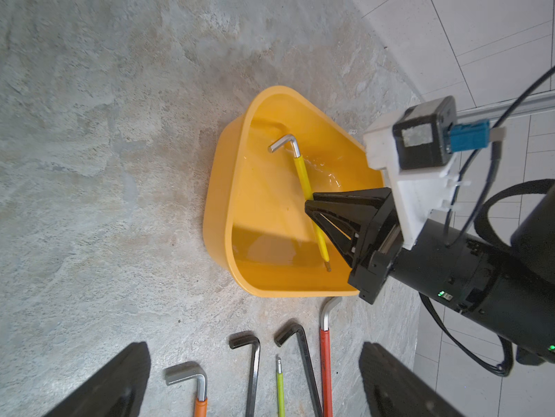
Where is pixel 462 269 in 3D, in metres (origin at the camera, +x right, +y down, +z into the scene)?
(0.148, 0.046, 0.201)

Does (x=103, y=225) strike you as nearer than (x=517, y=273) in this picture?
Yes

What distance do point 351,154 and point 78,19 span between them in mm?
276

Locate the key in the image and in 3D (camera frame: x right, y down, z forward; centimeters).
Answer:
(304, 176), at (2.8, -3.3, 27.4)

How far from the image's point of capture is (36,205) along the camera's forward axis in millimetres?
134

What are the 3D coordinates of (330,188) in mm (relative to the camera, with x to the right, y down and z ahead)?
(75, -26, 348)

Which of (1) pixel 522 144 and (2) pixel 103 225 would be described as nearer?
(2) pixel 103 225

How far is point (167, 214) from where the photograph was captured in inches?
7.57

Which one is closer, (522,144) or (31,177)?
(31,177)

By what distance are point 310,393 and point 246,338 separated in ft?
0.58

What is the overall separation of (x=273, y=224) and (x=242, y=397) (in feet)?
0.62

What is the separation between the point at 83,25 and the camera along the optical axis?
0.15 metres

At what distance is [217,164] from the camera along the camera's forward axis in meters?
0.20

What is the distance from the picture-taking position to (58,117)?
142 millimetres

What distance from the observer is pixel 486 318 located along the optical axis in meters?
0.20

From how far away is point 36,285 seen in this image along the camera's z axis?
0.440ft

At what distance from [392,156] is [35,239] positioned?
24.1 cm

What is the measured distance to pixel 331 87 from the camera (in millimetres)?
355
